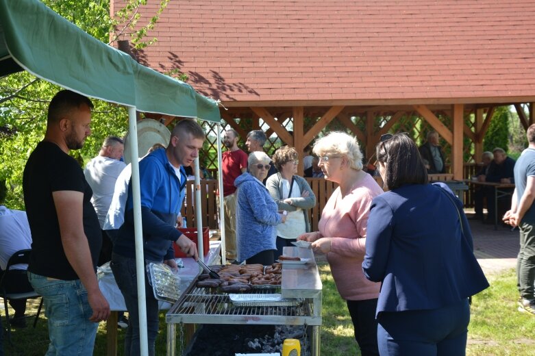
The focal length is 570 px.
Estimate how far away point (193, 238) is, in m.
4.902
